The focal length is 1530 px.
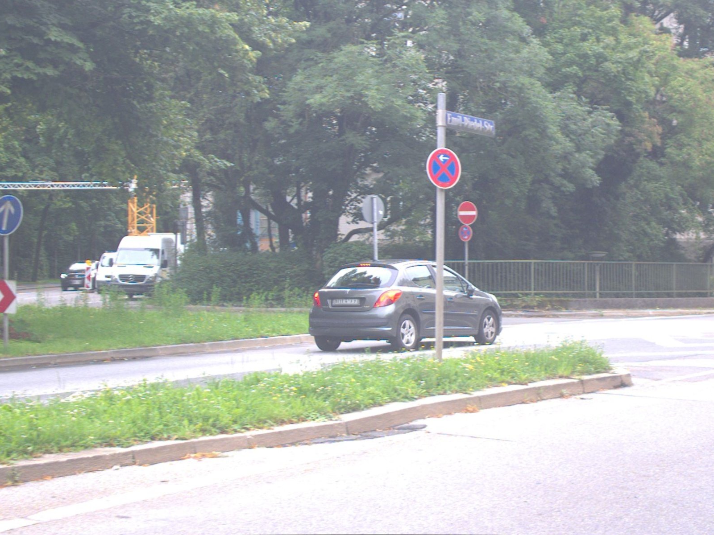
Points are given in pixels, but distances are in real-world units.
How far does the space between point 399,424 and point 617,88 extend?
32.2 meters

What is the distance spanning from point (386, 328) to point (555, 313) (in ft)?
55.7

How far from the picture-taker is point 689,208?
54077 mm

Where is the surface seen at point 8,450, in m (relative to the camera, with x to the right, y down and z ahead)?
(-2.25, 1.17, 9.91)

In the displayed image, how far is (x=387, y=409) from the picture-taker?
43.8 ft

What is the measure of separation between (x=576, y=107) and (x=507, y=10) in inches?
122

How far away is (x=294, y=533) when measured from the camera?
8374mm

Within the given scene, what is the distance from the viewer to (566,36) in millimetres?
45394

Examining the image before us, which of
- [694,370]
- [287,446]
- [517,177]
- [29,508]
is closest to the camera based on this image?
[29,508]

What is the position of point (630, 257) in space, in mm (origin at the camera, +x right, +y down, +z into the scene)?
(9130, -337, 50950)

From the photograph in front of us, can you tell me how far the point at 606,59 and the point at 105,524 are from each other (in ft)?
120

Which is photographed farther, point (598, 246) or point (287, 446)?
point (598, 246)

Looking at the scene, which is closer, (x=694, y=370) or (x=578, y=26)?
(x=694, y=370)

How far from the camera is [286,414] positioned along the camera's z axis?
1227 centimetres

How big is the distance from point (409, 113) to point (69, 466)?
2643 centimetres

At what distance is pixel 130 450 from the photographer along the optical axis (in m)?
10.6

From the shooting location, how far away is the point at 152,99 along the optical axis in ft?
88.9

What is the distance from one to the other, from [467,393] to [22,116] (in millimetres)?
15413

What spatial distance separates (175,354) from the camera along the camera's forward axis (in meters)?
24.4

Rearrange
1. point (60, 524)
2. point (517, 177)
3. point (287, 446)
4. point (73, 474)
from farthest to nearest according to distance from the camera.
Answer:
1. point (517, 177)
2. point (287, 446)
3. point (73, 474)
4. point (60, 524)

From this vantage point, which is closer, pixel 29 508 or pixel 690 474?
pixel 29 508

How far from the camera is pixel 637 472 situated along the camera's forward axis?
1069 centimetres

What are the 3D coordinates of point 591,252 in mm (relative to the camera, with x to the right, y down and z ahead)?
(7719, -501, 50304)
